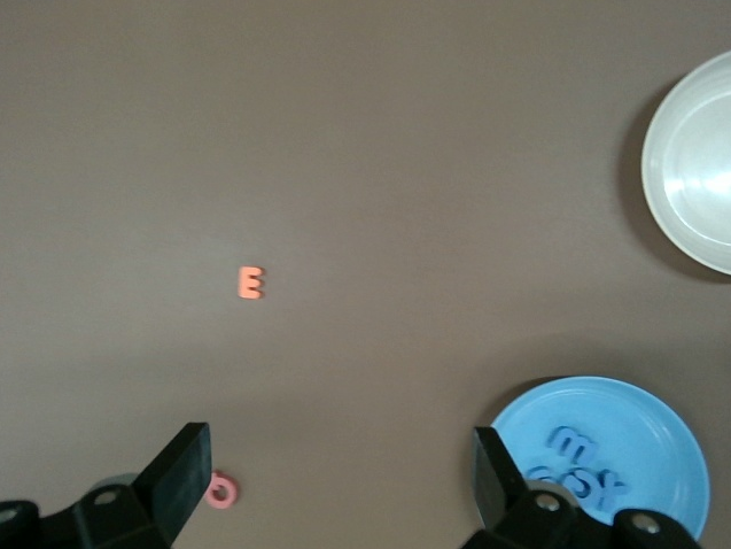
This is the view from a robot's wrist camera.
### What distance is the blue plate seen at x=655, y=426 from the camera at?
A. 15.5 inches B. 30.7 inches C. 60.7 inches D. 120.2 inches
A. 15.5 inches

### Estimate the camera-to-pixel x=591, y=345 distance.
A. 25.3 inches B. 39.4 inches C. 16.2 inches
C. 16.2 inches

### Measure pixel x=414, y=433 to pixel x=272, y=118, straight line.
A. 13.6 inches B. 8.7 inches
A. 13.6 inches

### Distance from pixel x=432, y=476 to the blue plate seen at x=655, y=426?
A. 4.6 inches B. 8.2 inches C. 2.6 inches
B. 8.2 inches

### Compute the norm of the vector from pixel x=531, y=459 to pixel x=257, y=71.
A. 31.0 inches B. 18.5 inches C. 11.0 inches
B. 18.5 inches

